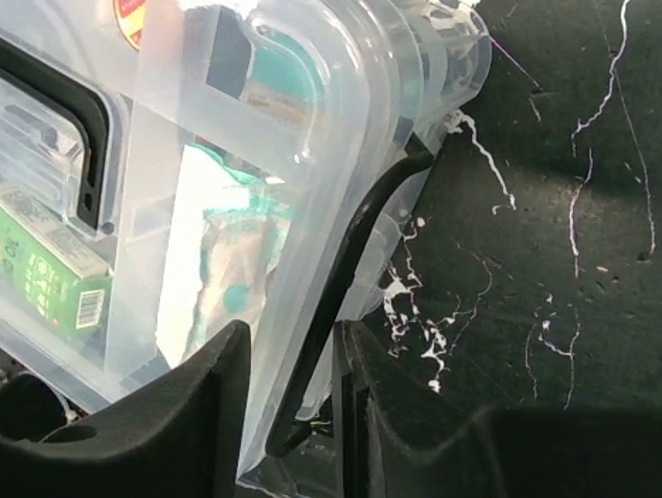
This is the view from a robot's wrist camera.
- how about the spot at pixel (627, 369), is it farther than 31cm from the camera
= no
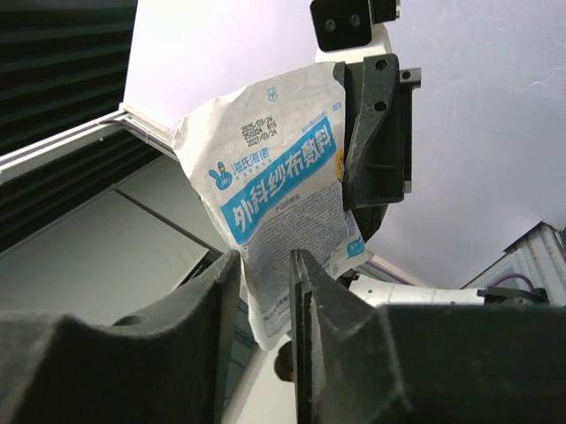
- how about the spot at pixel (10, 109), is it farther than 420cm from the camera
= no
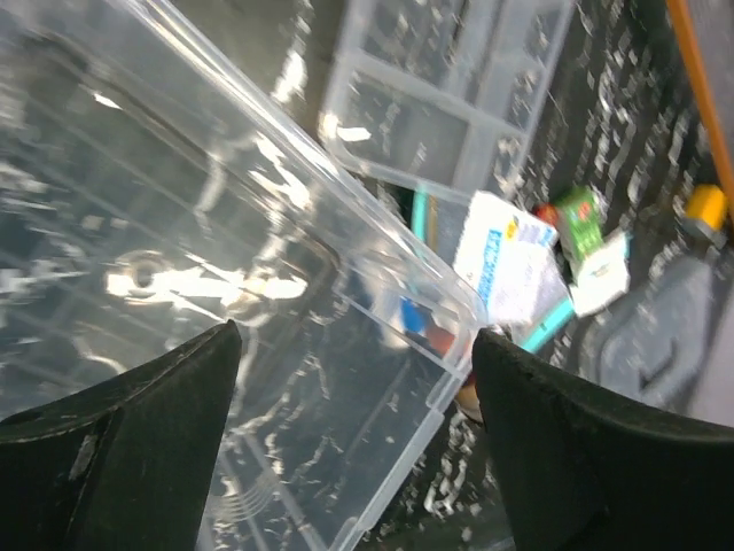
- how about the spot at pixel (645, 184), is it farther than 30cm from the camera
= yes
